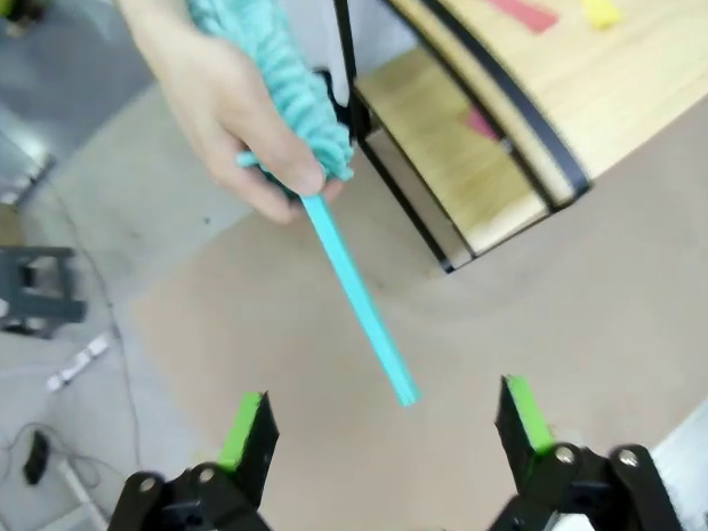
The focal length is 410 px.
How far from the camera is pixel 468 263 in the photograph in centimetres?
50.1

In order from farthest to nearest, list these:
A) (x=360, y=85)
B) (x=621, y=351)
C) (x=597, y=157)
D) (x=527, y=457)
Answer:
(x=621, y=351) → (x=360, y=85) → (x=597, y=157) → (x=527, y=457)

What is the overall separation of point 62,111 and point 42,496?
194.1cm

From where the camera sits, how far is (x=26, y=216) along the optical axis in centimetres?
159.1

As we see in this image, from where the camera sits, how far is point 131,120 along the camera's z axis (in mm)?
1574

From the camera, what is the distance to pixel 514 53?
0.569 ft

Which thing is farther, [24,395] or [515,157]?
[24,395]

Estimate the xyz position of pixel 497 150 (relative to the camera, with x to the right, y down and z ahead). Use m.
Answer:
(0.129, -0.105, 0.351)

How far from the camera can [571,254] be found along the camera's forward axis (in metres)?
0.491

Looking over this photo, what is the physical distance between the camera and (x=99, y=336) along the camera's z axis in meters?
1.469

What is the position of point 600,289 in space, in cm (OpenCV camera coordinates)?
(32.6, 3.1, 48.3)

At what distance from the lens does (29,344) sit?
1.494 meters

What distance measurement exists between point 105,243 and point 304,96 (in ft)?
5.401

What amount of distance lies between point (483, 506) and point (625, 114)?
1.619 feet

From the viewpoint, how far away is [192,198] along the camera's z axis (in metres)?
1.497

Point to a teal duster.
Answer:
[352, 287]

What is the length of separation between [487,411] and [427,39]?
0.438 meters
